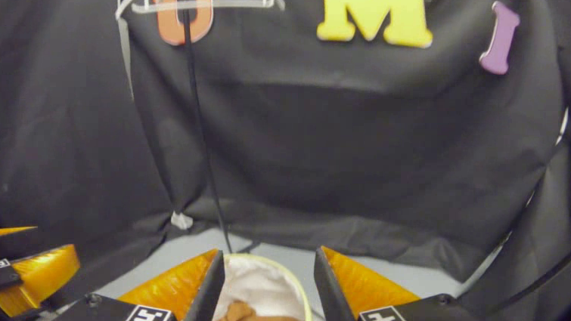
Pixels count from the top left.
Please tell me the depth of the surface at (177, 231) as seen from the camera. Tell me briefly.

Roughly 1.093 m.

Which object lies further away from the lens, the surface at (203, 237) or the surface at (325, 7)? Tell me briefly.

I'd go with the surface at (203, 237).

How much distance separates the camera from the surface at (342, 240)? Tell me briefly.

1.033 m.

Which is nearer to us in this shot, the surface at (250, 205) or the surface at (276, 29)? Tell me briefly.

Should be the surface at (276, 29).

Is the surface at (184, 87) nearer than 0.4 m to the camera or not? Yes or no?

No

